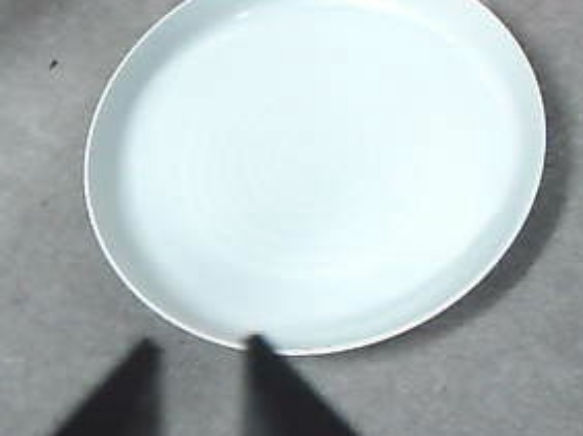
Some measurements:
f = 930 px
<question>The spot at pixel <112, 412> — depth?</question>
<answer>About 3.9in from the camera.</answer>
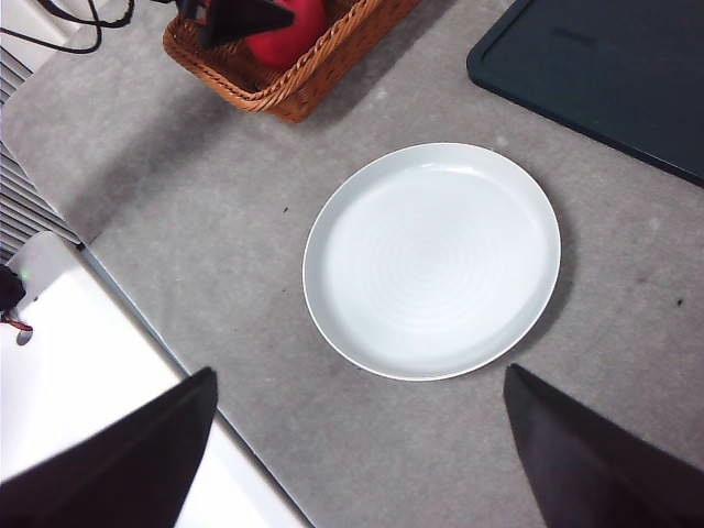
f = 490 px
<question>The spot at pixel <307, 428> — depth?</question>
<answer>About 13.8in from the camera.</answer>
